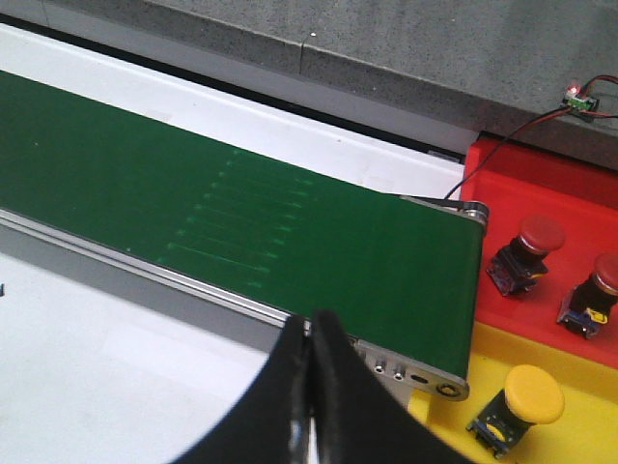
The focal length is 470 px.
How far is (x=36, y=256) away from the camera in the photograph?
0.428 metres

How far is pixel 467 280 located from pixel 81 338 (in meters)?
0.308

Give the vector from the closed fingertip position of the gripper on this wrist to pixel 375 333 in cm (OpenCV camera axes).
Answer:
(4.5, 4.7, 21.6)

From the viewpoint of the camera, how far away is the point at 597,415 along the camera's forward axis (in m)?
0.380

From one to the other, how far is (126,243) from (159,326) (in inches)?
3.13

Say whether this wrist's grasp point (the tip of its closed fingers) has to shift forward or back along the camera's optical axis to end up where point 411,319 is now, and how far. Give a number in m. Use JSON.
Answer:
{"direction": "forward", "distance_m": 0.227}

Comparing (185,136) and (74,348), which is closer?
(74,348)

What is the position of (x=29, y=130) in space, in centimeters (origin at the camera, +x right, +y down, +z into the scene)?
(-25.0, -8.1, 43.4)

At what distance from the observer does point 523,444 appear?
1.178 ft

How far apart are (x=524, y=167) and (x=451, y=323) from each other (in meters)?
0.284

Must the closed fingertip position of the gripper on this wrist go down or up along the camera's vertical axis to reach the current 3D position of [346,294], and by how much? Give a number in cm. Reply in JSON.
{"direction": "down", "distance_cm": 2.2}

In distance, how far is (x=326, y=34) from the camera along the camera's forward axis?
555mm

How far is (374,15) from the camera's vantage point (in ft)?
1.960

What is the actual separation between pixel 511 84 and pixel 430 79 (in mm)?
91

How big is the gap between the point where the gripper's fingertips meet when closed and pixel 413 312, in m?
0.245

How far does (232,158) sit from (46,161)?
0.157 m

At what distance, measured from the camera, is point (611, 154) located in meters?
0.495

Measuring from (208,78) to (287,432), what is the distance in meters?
0.615

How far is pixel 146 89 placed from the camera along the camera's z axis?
1.999ft

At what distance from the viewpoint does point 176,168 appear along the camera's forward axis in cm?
42.1

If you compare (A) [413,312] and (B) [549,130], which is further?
(B) [549,130]

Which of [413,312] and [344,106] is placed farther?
[344,106]

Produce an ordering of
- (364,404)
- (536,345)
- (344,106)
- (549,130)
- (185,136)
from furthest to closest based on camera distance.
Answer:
(344,106) → (549,130) → (185,136) → (536,345) → (364,404)

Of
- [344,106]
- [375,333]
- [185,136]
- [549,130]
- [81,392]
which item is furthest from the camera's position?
[344,106]

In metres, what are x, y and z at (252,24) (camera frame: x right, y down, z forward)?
(-0.061, -0.226, 0.551)

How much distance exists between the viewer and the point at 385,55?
0.538 metres

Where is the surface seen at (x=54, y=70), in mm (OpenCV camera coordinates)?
(-323, -194, 617)
